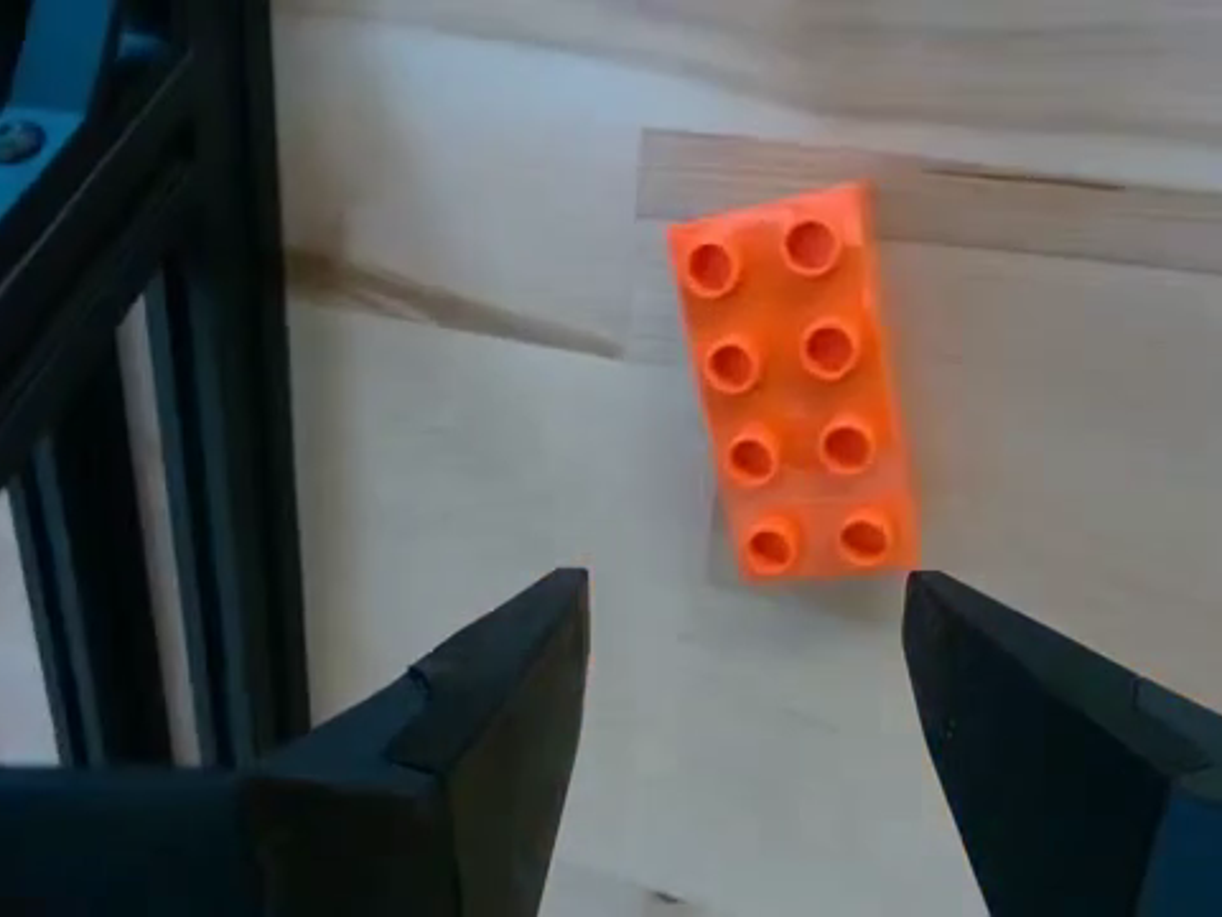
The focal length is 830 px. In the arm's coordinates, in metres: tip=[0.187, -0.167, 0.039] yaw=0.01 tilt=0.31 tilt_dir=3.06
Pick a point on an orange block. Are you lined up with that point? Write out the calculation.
Orange block: at (793, 383)
Spot straight below the gripper: (807, 514)
Error right in the image ~ -0.003 m
Error up in the image ~ 0.023 m
Image right, in the arm's axes = (cos(yaw), sin(yaw)) = (cos(0.01), sin(0.01)) = (1.000, 0.010)
Image up, in the arm's axes = (-sin(yaw), cos(yaw)) = (-0.010, 1.000)
Move = error right * image right + error up * image up = -0.003 * (1.000, 0.010) + 0.023 * (-0.010, 1.000) = (-0.003, 0.023) m
New position = tip + move = (0.187, -0.167) + (-0.003, 0.023) = (0.184, -0.144) m
Distance to move = sqrt((-0.003)**2 + 0.023**2) = 0.023 m
Lined up (within 0.02 m)? 0.023 >= 0.02, so no
